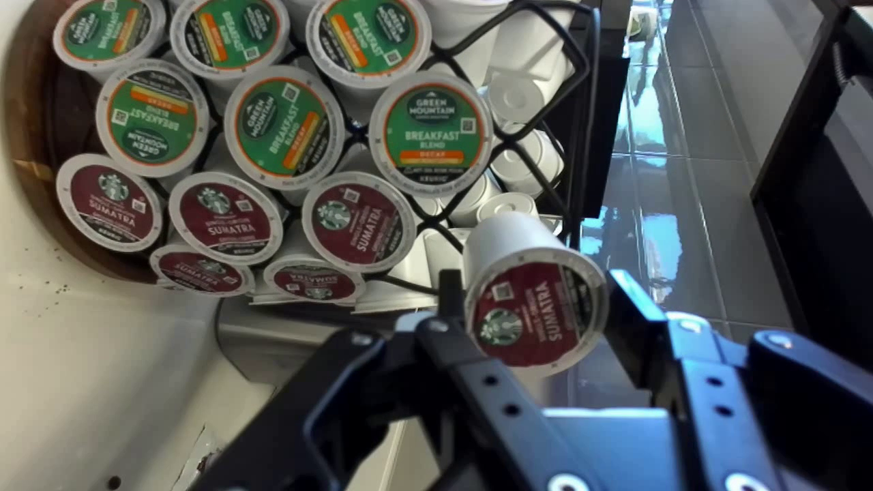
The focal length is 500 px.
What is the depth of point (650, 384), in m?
0.132
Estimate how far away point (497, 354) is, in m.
0.171
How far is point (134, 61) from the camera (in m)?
0.214
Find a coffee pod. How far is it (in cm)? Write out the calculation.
Location: (537, 302)
Edge pixels: (464, 248), (590, 348)
Span in the image = sqrt((590 - 464)^2 + (348 - 248)^2) = 161 px
True span ≈ 5.5 cm
Distance = focal length * true span / span in the image = 500 * 5.5 / 161 = 17.1 cm
